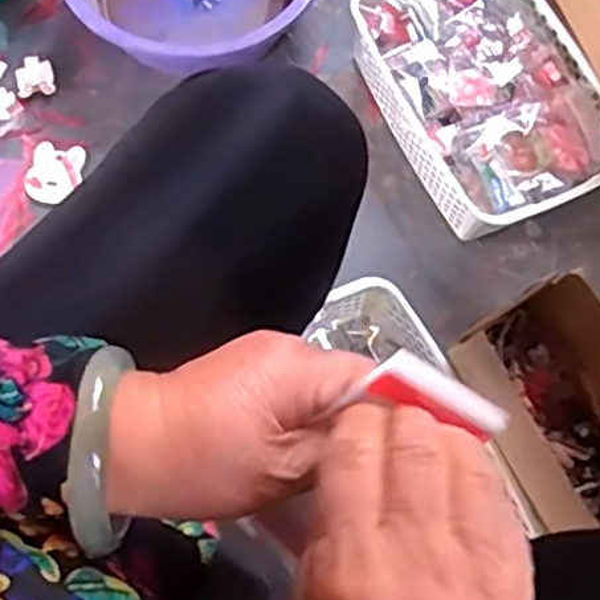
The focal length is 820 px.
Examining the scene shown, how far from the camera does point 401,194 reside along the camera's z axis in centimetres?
88.6

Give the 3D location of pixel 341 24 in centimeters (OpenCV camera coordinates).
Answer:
(4.8, -32.0, 93.2)

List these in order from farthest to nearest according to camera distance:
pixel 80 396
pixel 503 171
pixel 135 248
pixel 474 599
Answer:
pixel 503 171
pixel 135 248
pixel 80 396
pixel 474 599

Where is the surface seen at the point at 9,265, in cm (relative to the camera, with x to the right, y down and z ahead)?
(-15.4, -1.9, 43.0)

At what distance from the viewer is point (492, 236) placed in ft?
2.893

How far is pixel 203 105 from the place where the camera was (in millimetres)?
443

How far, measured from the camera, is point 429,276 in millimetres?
861

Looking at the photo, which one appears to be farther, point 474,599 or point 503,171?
point 503,171

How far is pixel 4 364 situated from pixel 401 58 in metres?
0.621

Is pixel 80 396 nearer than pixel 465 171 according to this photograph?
Yes

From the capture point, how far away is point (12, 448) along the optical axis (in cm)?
28.5

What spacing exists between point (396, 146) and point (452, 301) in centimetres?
18.6

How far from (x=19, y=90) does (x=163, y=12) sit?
0.630 feet

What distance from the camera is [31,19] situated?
935 millimetres

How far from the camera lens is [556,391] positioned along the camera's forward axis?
78.1 centimetres

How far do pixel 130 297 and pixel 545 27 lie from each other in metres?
0.631

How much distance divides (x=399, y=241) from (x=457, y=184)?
0.095 meters

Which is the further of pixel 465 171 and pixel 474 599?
pixel 465 171

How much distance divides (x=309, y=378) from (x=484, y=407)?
0.227 feet

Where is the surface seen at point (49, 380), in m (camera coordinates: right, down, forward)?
(-0.091, 0.029, 0.297)

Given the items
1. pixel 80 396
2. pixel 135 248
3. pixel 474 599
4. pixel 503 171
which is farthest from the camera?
pixel 503 171

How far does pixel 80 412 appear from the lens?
0.959 feet

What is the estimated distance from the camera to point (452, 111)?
31.93 inches
